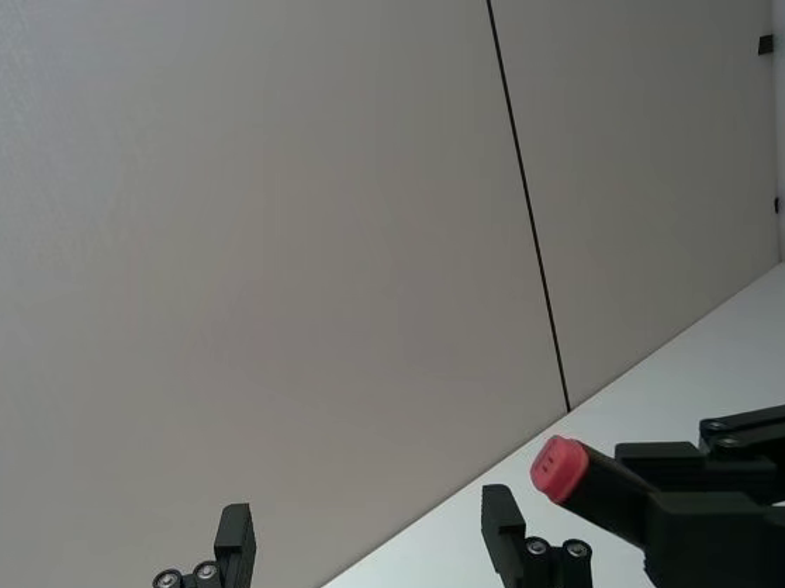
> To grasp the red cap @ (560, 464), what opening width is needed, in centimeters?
1.0 cm
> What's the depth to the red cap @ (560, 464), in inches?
4.6 in
